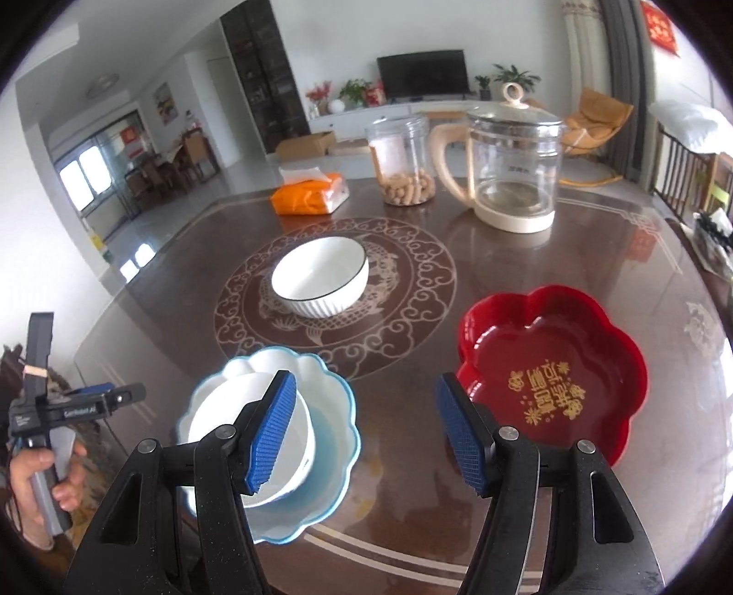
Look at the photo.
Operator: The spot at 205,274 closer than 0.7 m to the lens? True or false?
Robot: true
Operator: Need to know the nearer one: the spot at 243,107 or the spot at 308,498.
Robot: spot at 308,498
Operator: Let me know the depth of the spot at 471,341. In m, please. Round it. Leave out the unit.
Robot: 0.22
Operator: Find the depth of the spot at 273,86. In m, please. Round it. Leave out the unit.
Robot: 2.49
